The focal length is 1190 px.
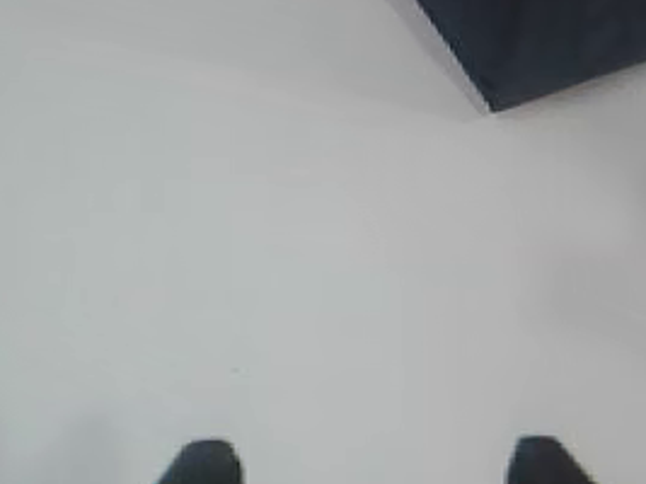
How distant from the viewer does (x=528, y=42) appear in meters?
0.43

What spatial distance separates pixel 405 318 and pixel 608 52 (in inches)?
5.21

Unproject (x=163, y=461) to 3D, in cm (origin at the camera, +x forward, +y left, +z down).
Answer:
(39.5, 5.2, 7.2)

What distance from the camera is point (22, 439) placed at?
0.41m

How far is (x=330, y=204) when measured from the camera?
0.45 m

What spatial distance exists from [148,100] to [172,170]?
39mm

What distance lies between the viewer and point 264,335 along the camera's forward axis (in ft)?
1.37

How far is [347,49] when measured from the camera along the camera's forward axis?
48.8 centimetres

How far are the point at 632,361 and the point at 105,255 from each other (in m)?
0.19

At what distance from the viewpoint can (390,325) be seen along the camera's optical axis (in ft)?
1.36

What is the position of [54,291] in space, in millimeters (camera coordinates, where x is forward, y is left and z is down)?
(438, 98, 18)

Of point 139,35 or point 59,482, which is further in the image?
point 139,35

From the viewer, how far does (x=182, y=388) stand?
16.14 inches

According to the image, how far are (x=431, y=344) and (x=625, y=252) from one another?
7.7 centimetres

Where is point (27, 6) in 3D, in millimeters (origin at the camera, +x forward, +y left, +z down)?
(523, 129, -104)

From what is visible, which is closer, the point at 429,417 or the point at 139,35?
the point at 429,417

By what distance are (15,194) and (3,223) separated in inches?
0.54

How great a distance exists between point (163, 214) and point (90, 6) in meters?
0.12

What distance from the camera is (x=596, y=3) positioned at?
426 mm

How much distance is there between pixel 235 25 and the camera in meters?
0.50
